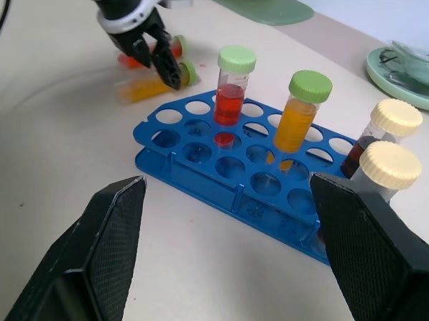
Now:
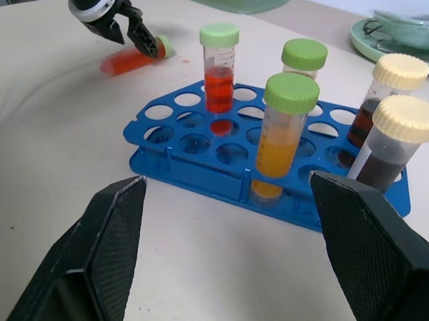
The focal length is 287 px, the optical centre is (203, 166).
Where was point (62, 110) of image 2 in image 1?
[79, 98]
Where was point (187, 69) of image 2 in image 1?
[202, 73]
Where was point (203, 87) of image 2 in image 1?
[214, 97]
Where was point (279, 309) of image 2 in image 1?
[251, 316]
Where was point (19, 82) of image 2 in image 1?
[41, 64]
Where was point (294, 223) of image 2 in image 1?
[278, 239]
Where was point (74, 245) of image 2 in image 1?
on the gripper
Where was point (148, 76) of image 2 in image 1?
hidden
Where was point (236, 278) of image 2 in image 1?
[217, 282]
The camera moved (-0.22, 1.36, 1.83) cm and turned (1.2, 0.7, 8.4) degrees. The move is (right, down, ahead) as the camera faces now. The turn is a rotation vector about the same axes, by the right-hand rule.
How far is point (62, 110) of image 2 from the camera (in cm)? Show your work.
Match in image 1: (79, 98)
Lens distortion: small
Corrected for the turn = (79, 98) rotated by (-1.2, -0.7, -8.4) degrees = (67, 123)
Shift in y = 123 - 110 = 13 px
Pixels from centre = 123 - 166 = -43 px
Depth = (focal length * move down - pixels from centre * move ahead) / shift = (287 * 1.36 - (-43) * 1.83) / 13 = (390.32 - (-78.69)) / 13 = 469.01 / 13 = 36.1 cm
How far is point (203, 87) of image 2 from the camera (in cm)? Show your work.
Match in image 1: (214, 97)
Lens distortion: small
Corrected for the turn = (214, 97) rotated by (-1.2, -0.7, -8.4) degrees = (201, 103)
Shift in y = 103 - 87 = 16 px
Pixels from centre = 103 - 166 = -63 px
Depth = (focal length * move down - pixels from centre * move ahead) / shift = (287 * 1.36 - (-63) * 1.83) / 16 = (390.32 - (-115.29)) / 16 = 505.61 / 16 = 31.6 cm
